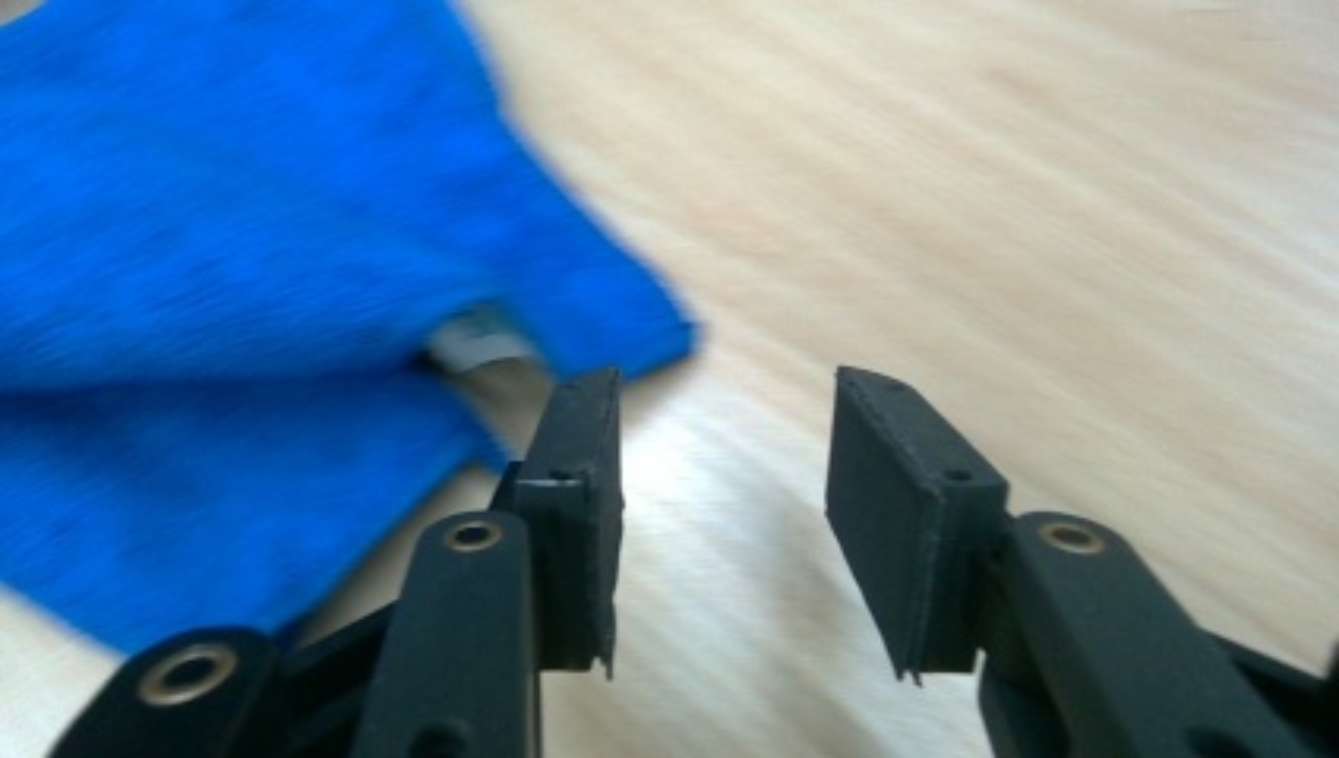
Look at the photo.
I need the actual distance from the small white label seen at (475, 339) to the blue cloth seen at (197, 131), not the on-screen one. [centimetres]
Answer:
It's about 10.1cm.
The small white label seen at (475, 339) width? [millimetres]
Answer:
Best guess: 11mm.
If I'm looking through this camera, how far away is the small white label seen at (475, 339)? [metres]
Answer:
I'd estimate 0.143m.
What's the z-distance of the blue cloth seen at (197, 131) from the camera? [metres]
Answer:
Close to 0.173m.
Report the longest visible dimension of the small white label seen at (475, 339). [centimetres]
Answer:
Somewhere around 1.7cm.
